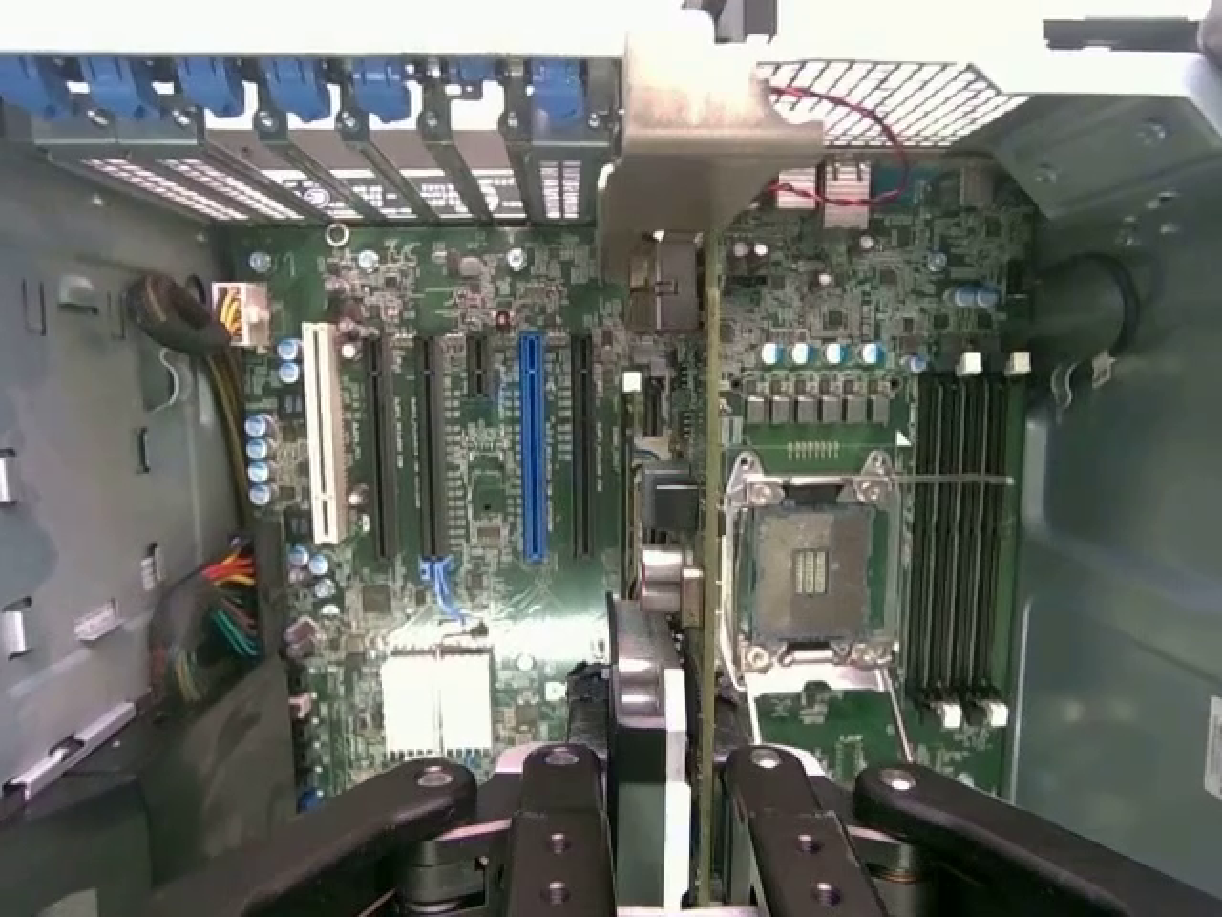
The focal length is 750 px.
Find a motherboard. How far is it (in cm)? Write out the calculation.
Location: (451, 444)
Endpoints: (250, 488), (1006, 478)
Size in the image = √((1006 − 250)² + (488 − 478)²) = 756 px
True size ≈ 31.0 cm
Distance = focal length × true size / size in the image = 750 × 31.0 / 756 = 30.8 cm
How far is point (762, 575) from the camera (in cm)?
31.6
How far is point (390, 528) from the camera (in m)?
0.304
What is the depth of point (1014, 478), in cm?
31.8
